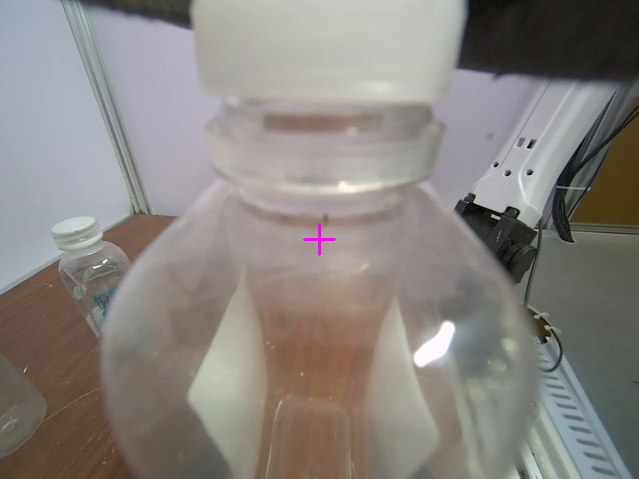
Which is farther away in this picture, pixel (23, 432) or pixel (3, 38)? Pixel (3, 38)
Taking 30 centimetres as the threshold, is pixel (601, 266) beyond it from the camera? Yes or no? Yes
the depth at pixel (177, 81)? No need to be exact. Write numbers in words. Fifty-five centimetres
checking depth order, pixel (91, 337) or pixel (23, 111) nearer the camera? Pixel (91, 337)
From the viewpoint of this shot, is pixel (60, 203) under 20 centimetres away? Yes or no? No
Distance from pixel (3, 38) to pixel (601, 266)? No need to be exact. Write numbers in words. One hundred four centimetres
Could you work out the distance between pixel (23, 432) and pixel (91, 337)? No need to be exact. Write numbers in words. Twelve centimetres
